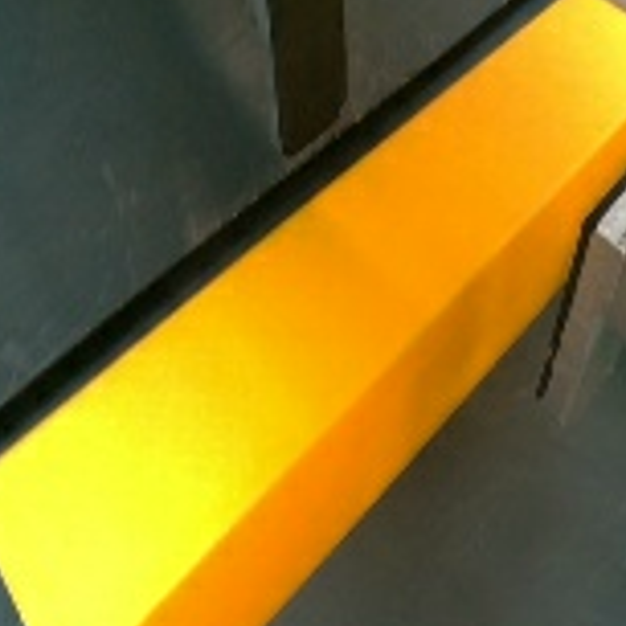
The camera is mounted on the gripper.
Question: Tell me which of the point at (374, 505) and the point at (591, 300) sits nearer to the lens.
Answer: the point at (591, 300)

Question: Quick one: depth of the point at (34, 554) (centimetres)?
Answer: 10.9 cm

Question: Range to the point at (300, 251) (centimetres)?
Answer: 13.8 cm

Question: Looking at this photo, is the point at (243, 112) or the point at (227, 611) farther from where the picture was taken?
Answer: the point at (243, 112)

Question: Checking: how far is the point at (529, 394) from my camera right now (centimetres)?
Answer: 15.9 cm

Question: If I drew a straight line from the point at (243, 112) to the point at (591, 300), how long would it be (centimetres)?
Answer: 11.5 cm

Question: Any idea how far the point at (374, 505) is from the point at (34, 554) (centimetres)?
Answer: 7.2 cm

